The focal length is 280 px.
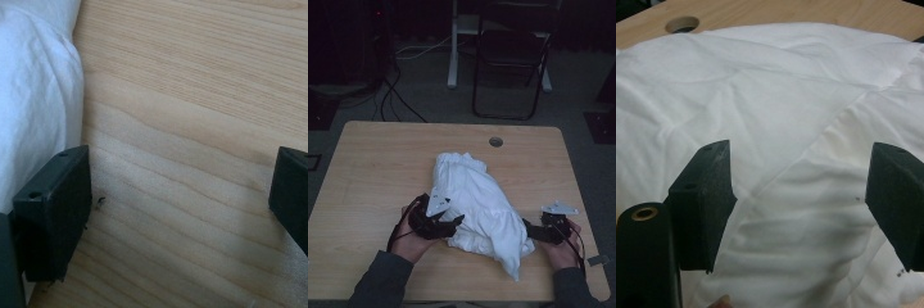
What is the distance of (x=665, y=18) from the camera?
420 millimetres

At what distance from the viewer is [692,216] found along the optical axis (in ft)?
0.240

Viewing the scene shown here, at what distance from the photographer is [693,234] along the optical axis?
0.075 meters

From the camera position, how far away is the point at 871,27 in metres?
0.367

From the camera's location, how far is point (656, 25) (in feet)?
1.353

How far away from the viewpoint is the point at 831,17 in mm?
386

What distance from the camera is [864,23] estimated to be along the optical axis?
1.223 feet

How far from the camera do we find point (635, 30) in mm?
409

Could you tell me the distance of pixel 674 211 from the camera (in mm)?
73
